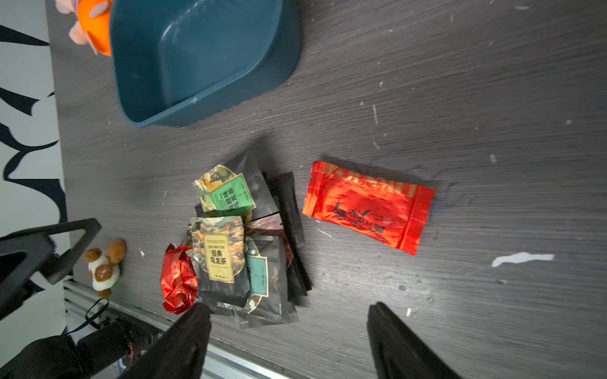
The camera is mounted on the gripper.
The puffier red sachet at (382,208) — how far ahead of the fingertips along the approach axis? 0.098 m
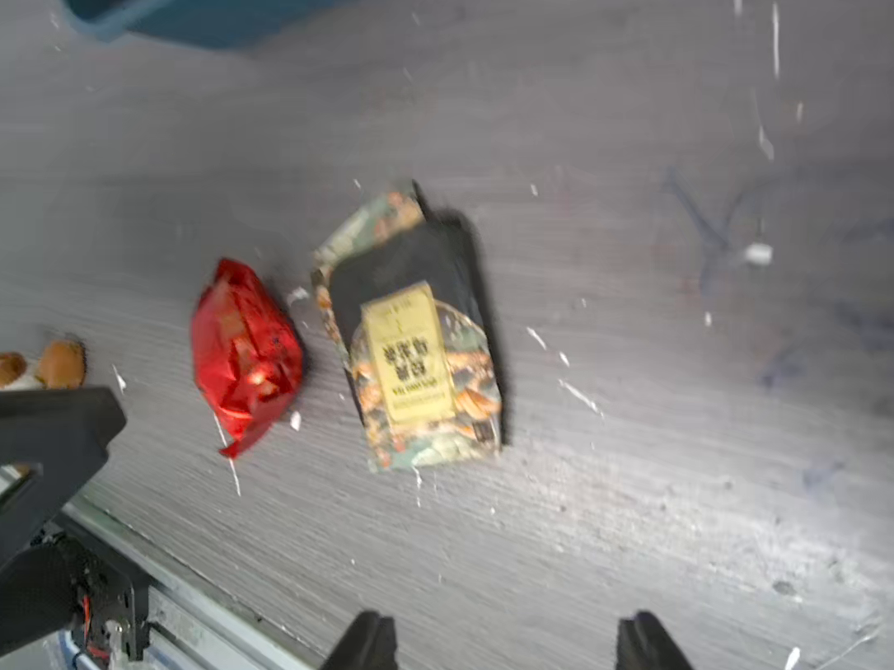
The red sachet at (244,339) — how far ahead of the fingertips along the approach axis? 0.169 m
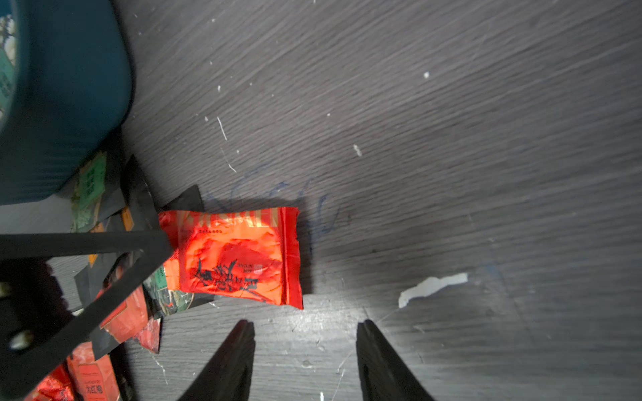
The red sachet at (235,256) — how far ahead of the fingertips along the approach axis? 0.047 m
